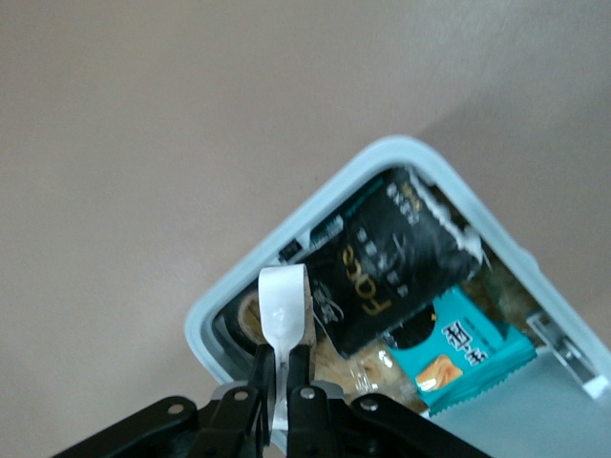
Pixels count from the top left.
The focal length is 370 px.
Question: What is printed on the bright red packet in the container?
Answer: No packet is bright red; the bright one is teal, with white characters and a picture of food.

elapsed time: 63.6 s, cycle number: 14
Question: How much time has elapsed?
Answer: 63.6 s

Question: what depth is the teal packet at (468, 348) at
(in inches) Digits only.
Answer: 6.6

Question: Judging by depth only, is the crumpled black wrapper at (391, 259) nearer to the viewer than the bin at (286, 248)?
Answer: yes

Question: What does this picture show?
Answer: A black gripper holds a white plastic item, possibly a spoon, over a pale container of packets and wrappers on a plain beige-grey surface.

